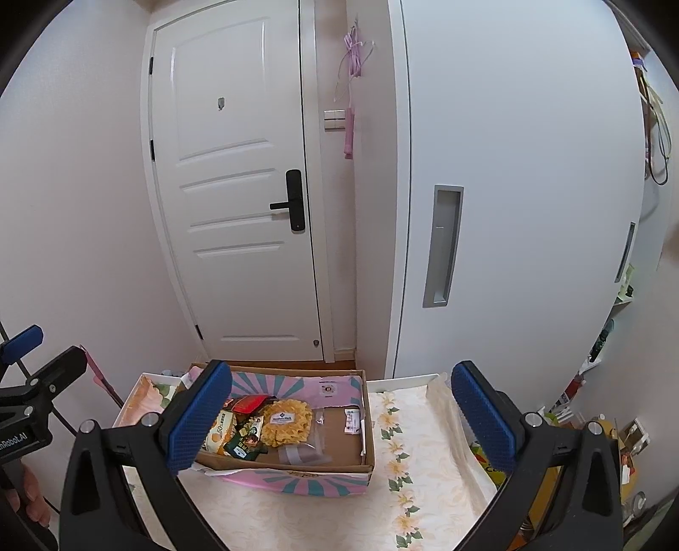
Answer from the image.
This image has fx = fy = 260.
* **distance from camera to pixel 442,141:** 284 mm.
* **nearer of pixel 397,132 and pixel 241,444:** Pixel 397,132.
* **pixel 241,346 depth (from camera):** 1469 mm.
